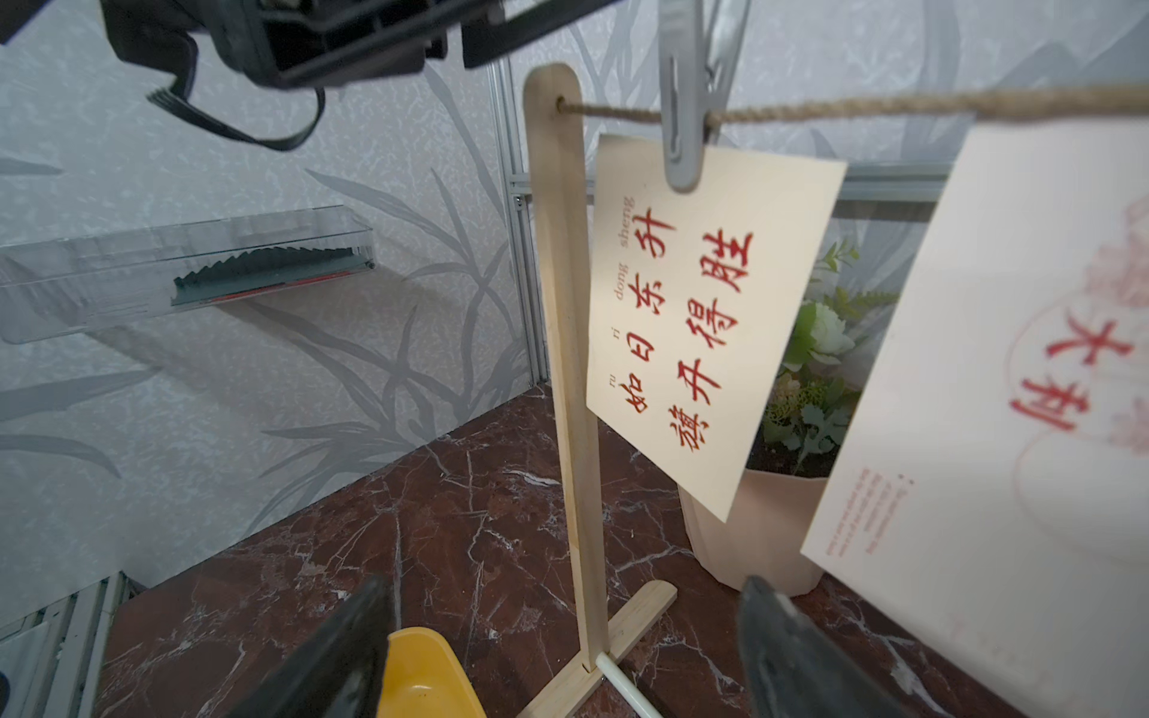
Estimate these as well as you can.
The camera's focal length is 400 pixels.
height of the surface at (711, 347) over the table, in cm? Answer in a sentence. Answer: It's 36.2 cm up.
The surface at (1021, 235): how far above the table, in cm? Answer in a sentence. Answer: It's 40.8 cm up.
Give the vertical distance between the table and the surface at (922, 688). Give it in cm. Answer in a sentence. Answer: It's 0.0 cm up.
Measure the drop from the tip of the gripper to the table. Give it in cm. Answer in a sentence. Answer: I'd estimate 34.8 cm.
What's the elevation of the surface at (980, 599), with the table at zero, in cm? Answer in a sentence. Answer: Its height is 31.3 cm.
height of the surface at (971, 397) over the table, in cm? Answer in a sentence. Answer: Its height is 36.9 cm.
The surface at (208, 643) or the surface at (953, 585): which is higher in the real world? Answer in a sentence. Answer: It's the surface at (953, 585).
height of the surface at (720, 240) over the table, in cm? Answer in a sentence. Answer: Its height is 40.1 cm.
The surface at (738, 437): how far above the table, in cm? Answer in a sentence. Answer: Its height is 32.9 cm.
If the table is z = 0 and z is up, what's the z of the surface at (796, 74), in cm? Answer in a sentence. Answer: Its height is 46.9 cm.
